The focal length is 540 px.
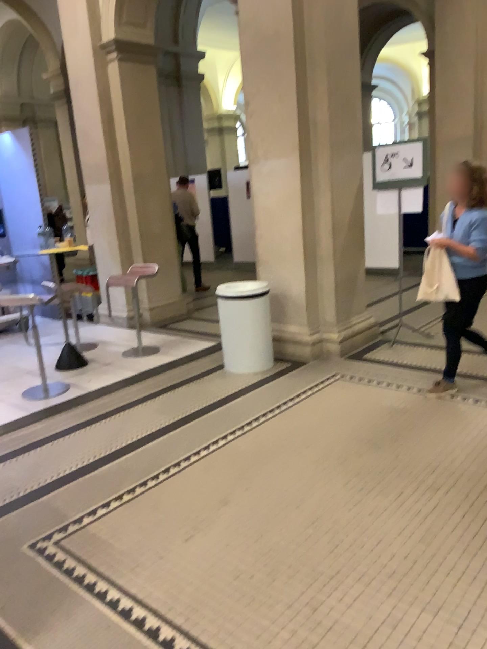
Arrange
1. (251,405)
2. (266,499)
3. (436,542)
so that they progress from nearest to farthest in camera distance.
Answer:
(436,542) → (266,499) → (251,405)

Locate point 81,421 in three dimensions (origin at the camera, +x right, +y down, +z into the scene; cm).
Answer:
(-117, 70, 387)

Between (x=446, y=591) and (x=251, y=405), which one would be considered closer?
(x=446, y=591)

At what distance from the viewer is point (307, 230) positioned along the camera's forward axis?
465 cm

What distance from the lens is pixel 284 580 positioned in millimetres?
2135

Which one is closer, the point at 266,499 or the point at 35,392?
the point at 266,499

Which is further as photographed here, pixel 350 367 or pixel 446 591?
pixel 350 367

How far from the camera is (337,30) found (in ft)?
14.5

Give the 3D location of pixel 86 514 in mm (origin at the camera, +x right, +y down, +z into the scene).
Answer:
(-788, 957, 2699)

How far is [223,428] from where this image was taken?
3.57 m

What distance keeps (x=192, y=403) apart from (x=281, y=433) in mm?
893

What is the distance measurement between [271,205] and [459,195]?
172 centimetres

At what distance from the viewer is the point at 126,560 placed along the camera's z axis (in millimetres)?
2328

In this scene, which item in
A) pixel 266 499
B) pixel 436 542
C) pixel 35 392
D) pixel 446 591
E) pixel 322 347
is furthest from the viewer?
pixel 322 347

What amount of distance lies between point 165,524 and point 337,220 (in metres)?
3.09

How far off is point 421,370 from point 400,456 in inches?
59.5

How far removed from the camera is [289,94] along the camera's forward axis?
441cm

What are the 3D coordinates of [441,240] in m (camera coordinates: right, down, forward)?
(1.28, -0.53, 3.53)

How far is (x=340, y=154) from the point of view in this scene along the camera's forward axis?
4.64 metres

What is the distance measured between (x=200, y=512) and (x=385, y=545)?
0.88 meters

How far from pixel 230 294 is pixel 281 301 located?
639 millimetres

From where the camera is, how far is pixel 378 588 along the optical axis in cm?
206

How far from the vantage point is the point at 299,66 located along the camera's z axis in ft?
14.3
